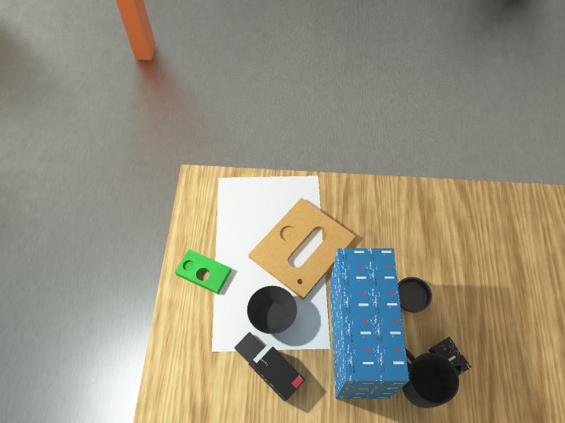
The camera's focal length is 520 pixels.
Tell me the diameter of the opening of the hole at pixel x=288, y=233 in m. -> 0.040
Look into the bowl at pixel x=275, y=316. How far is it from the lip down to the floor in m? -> 0.044
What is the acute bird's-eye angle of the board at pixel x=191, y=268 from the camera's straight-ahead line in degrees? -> 65
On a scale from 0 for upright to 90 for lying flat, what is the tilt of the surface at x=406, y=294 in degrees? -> 90
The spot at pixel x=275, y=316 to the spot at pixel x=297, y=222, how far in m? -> 0.224
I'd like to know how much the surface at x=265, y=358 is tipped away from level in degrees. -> 12
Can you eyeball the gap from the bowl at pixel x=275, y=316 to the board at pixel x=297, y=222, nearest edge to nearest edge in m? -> 0.031
